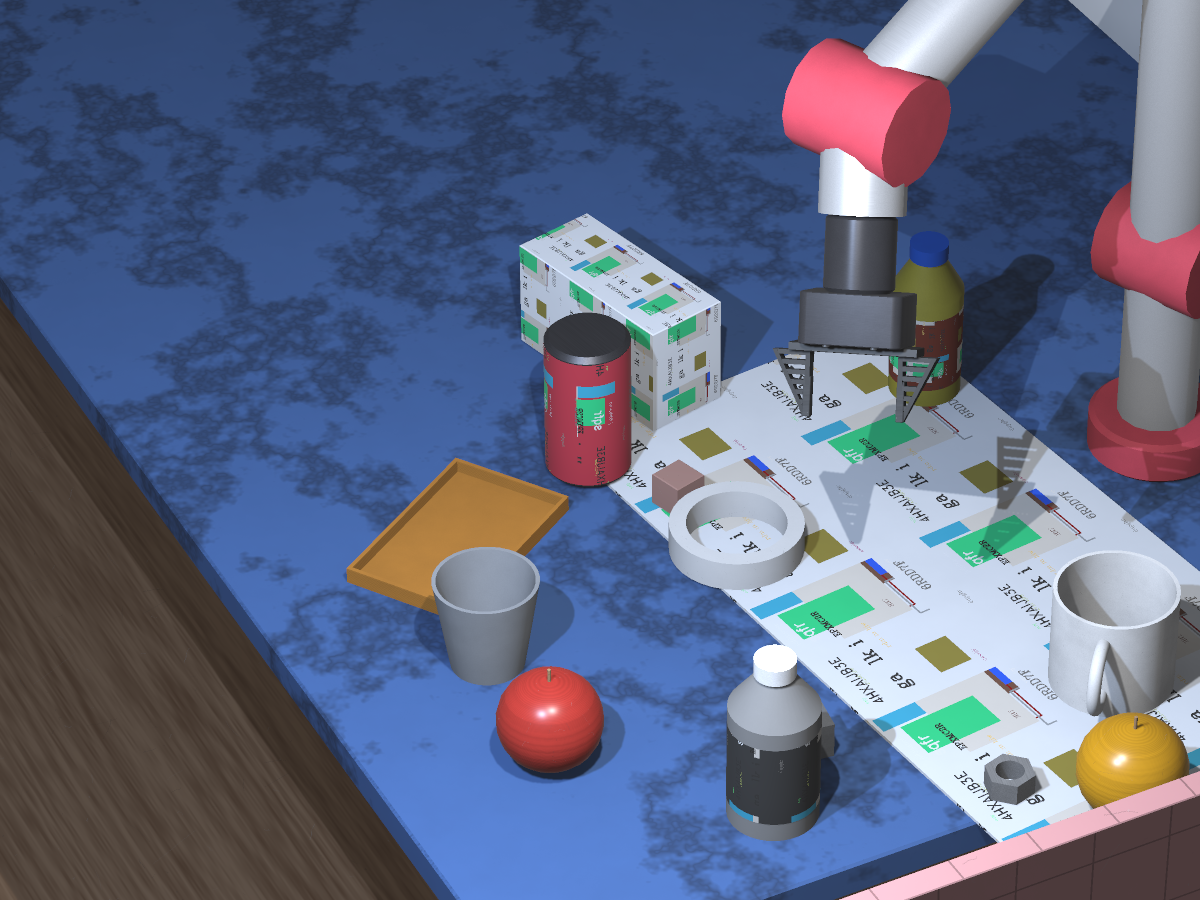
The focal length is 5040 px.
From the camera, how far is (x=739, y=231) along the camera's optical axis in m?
4.109

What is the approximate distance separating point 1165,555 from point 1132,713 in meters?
0.277

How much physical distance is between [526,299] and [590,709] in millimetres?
517

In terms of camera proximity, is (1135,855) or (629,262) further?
(629,262)

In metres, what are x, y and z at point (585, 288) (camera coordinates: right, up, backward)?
(-0.011, 0.124, -3.882)

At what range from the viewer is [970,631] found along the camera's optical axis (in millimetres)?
3688

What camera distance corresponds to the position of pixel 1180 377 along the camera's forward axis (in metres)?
3.801

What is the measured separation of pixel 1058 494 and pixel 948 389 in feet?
0.468

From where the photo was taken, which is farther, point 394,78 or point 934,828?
point 394,78

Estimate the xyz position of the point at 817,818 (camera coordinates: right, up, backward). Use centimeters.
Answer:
(15.2, -25.8, -352.4)

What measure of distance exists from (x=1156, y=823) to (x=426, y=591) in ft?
2.408

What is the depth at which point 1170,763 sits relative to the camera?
347.6 cm

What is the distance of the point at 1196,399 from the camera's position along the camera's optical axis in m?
3.838

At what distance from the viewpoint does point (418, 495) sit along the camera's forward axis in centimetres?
380.7

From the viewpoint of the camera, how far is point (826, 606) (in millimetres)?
3712

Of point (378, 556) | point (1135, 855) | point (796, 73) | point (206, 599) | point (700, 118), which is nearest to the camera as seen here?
point (1135, 855)

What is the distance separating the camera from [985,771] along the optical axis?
3.541m
